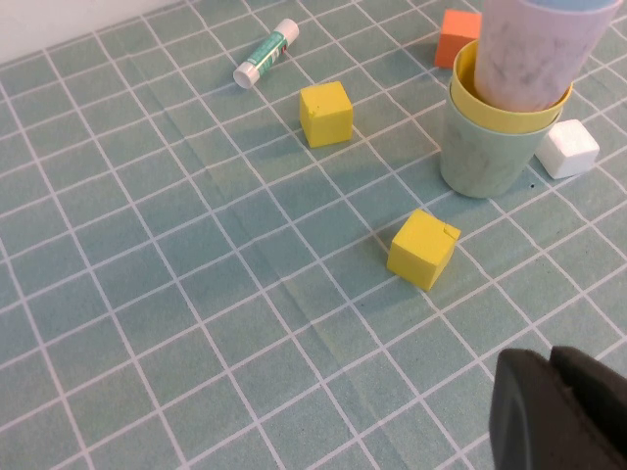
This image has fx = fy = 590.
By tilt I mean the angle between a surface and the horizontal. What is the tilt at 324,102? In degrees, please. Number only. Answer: 2
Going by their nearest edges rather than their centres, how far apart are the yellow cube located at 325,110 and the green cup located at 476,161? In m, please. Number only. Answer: 0.071
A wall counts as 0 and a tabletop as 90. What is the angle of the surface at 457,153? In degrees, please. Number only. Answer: 7
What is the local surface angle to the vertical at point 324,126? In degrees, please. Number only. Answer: 1
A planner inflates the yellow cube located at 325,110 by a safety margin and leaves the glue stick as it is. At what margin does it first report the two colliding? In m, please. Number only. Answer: 0.060
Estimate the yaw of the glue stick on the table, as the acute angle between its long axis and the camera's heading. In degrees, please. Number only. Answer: 33
